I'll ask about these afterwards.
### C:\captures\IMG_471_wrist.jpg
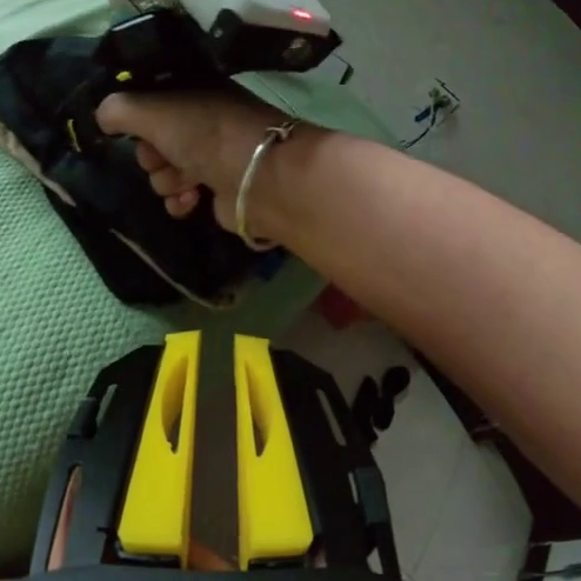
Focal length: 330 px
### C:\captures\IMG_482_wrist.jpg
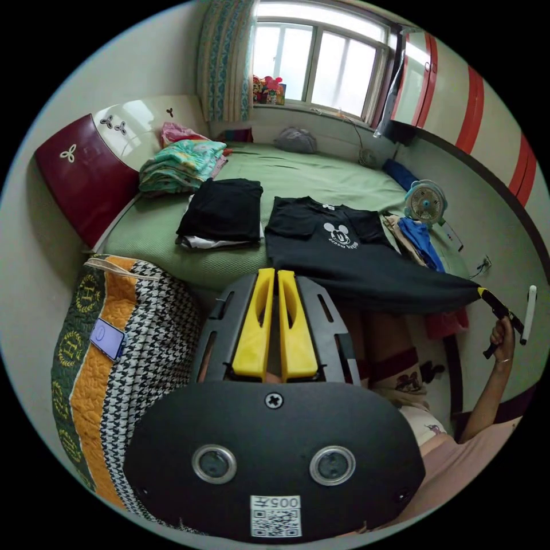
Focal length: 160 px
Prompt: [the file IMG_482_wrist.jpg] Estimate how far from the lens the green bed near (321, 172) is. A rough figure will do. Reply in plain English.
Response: Seen from the camera, the green bed near (321, 172) lies at a depth of 4ft.

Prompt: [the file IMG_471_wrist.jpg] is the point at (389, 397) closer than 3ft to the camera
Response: No.

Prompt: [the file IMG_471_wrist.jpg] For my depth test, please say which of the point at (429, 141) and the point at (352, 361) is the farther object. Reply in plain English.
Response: Seen from the camera, of the point at (429, 141) and the point at (352, 361) the further one is the point at (352, 361).

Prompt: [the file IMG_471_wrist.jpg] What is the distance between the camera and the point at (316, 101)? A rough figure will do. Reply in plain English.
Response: The camera sees the point at (316, 101) at a depth of 3ft.

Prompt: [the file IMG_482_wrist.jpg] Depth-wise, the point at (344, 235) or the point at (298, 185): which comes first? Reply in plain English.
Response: For the point at (344, 235) versus the point at (298, 185), closer to the camera is the point at (344, 235).

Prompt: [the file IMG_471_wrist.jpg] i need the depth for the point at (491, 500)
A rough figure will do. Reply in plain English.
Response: The camera's distance to the point at (491, 500) comes out to 6ft.

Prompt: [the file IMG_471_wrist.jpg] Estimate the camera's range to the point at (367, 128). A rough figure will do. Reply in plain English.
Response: In camera coordinates, the point at (367, 128) has a depth of 4ft.

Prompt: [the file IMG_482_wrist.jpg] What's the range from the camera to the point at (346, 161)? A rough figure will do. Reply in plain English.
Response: The point at (346, 161) appears at a camera distance of 6ft.

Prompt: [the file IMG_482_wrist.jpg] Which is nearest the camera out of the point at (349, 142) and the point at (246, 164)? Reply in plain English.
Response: Of the point at (246, 164) and the point at (349, 142), the one nearer the lens is the point at (246, 164).

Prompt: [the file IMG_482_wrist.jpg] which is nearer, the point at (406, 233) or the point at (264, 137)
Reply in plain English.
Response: When the point at (406, 233) and the point at (264, 137) are compared by distance to the camera, the closer is the point at (406, 233).

